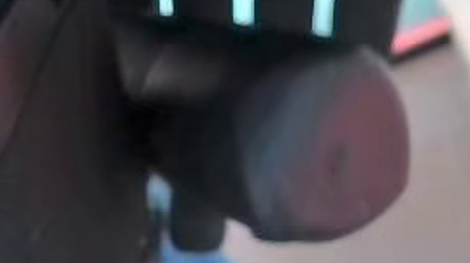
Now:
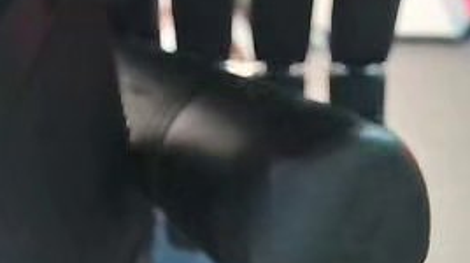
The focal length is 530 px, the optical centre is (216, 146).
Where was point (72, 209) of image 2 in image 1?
on the gripper
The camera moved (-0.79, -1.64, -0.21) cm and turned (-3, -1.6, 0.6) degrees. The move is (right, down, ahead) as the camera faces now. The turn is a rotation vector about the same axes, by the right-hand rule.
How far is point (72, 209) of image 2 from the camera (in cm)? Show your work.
Match in image 1: it moves with the camera, so can't triangulate
Estimated depth ≈ 7.1 cm
